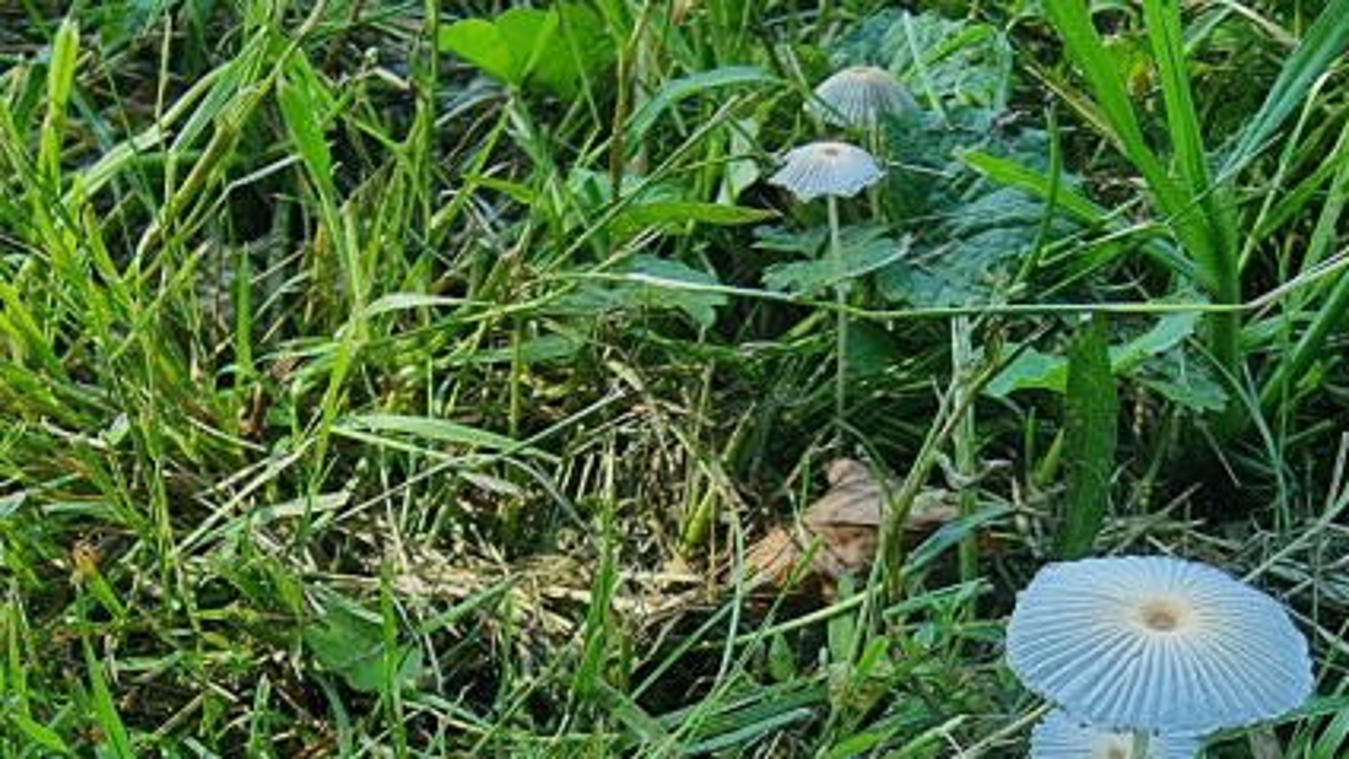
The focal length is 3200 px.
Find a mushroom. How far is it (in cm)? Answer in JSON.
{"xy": [1150, 681], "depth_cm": 30.7}
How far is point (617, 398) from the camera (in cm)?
39.9
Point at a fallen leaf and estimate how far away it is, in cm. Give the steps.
Position in the image: (836, 531)
Edge pixels: (747, 576), (941, 500)
Size in pixels = sqrt((941 - 747)^2 + (576 - 500)^2) = 208 px
Physical size: about 2.5 cm
Distance = focal length * physical size / size in pixels = 3200 * 2.5 / 208 = 38.5 cm
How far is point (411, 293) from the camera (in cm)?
39.6
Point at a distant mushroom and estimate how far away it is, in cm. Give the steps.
Position in the image: (830, 185)
Edge pixels: (826, 141), (842, 430)
Size in pixels = sqrt((842 - 826)^2 + (430 - 141)^2) = 289 px
Physical size: about 3.5 cm
Distance = focal length * physical size / size in pixels = 3200 * 3.5 / 289 = 38.8 cm
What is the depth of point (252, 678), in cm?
36.5
